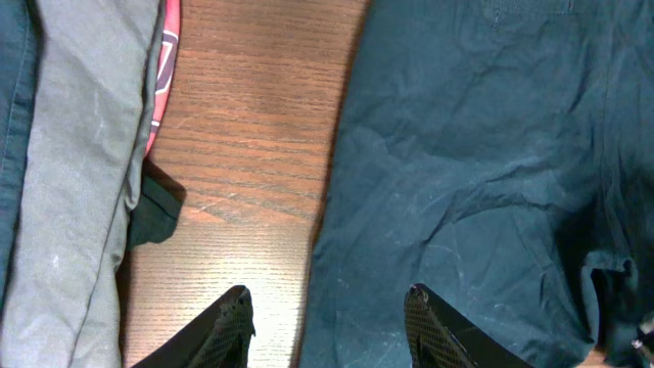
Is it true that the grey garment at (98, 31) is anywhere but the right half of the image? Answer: yes
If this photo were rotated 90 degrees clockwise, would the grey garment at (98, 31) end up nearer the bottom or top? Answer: top
